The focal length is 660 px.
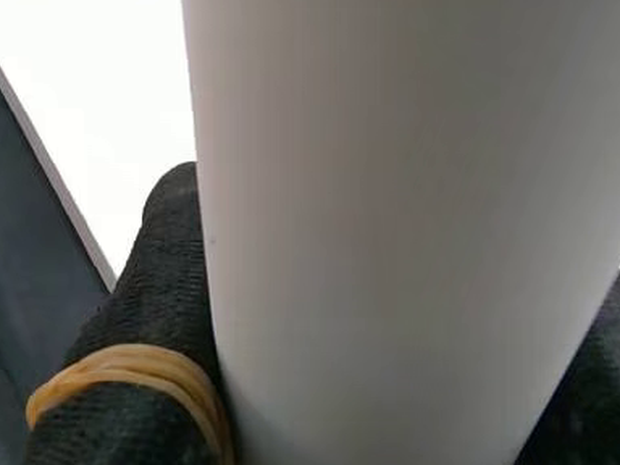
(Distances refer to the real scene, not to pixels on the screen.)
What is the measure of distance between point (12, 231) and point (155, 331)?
195 mm

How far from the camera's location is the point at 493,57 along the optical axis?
45mm

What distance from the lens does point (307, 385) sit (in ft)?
0.192

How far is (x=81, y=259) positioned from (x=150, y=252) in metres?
0.171

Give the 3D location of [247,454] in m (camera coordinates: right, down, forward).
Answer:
(-0.006, 0.023, 0.069)

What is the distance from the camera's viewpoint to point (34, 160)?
260 millimetres

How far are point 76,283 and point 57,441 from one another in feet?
0.559

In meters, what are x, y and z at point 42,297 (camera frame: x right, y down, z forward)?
(-0.089, 0.022, 0.218)

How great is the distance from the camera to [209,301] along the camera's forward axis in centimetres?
6.7

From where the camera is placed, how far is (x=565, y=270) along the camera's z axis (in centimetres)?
6.0

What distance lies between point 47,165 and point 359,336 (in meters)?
0.225

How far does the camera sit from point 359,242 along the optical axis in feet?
0.189

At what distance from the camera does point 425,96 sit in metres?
0.048

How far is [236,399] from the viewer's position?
6.5 cm

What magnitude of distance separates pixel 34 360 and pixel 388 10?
0.190 m

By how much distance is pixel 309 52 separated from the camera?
0.157ft

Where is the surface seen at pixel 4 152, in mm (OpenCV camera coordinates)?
(-126, -33, 263)
